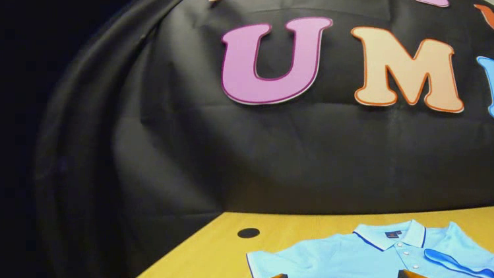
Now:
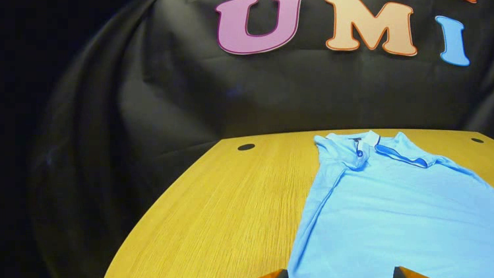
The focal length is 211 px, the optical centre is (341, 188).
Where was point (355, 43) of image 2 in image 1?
[392, 96]
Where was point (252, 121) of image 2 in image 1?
[262, 196]
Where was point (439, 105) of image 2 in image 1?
[488, 176]
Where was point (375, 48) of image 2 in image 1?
[416, 103]
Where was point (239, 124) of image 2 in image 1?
[246, 196]
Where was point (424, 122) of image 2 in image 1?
[471, 198]
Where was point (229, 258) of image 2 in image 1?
out of view
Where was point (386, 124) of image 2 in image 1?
[427, 207]
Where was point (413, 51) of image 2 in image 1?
[460, 107]
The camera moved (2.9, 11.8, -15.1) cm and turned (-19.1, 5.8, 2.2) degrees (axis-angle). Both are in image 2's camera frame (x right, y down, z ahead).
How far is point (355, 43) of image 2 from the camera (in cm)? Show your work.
Match in image 1: (392, 96)
Lens distortion: too large to triangulate
Depth ≈ 54.4 cm
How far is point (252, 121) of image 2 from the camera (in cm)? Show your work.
Match in image 1: (262, 196)
Lens distortion: too large to triangulate
Depth ≈ 65.3 cm
